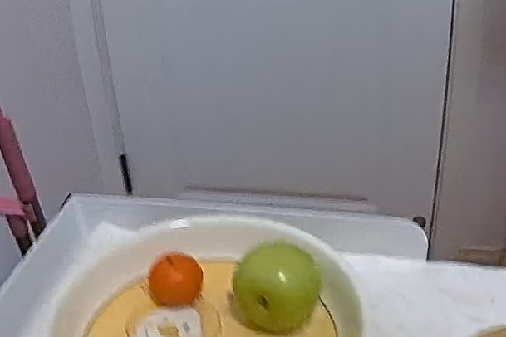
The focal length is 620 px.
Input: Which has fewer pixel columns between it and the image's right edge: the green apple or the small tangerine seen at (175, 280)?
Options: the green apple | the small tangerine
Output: the green apple
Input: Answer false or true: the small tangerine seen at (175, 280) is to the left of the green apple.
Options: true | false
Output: true
